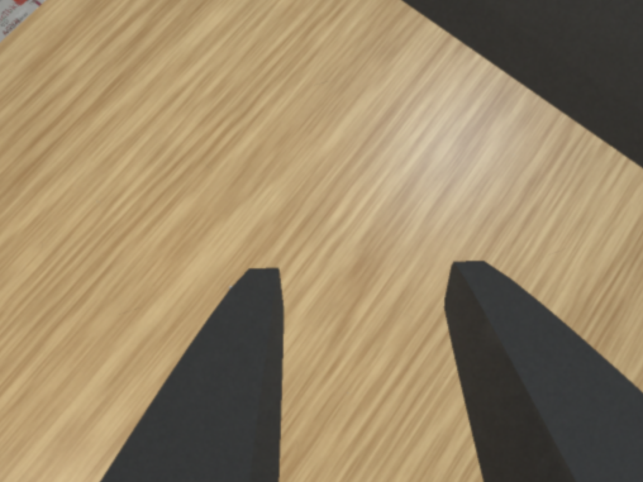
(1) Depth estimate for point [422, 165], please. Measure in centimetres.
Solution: Approx. 42.6 centimetres.
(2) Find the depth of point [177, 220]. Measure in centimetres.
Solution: Approx. 39.7 centimetres.
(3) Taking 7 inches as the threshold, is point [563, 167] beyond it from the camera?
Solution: Yes.
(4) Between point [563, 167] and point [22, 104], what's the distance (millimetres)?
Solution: Approx. 512 millimetres.
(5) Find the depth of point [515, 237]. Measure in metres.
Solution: Approx. 0.418 metres.
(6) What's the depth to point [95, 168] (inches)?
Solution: Approx. 15.8 inches.
